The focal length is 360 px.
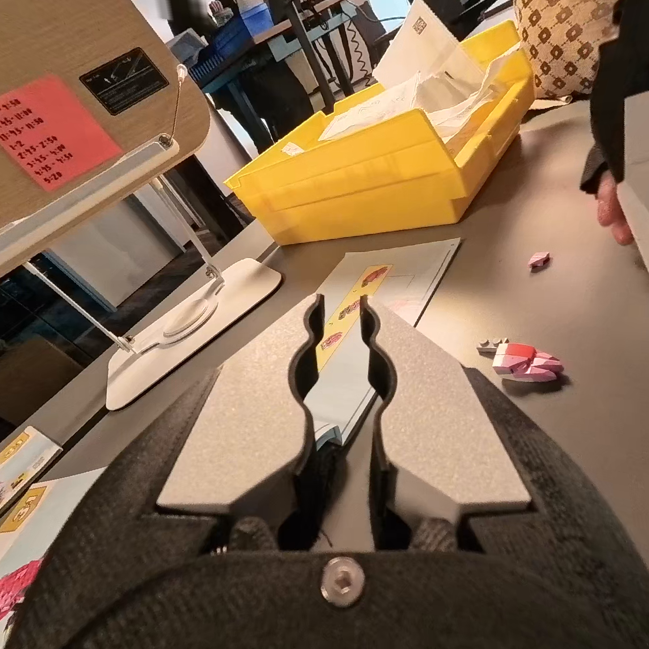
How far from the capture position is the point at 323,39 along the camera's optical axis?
2701 millimetres

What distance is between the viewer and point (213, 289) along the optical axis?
481 millimetres

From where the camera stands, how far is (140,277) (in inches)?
152.77

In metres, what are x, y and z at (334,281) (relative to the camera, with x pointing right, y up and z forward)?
(0.012, 0.041, 0.352)

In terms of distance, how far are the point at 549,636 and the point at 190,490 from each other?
0.192 ft

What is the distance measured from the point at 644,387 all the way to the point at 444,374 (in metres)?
0.117

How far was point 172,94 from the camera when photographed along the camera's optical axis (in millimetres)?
395

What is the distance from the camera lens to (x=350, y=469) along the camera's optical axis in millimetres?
185

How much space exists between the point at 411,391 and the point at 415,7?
0.451m

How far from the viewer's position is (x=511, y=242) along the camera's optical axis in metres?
0.261

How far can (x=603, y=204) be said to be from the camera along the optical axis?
19.5 cm

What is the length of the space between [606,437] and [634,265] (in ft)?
0.369

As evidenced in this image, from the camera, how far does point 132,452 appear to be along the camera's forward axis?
0.246ft

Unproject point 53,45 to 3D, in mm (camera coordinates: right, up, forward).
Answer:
(-243, 252, 355)

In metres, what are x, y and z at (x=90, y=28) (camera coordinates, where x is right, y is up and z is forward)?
(-0.218, 0.279, 0.367)

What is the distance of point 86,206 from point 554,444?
15.96 inches

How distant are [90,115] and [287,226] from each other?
8.40 inches

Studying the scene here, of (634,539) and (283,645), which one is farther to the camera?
(634,539)

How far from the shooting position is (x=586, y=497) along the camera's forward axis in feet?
0.200
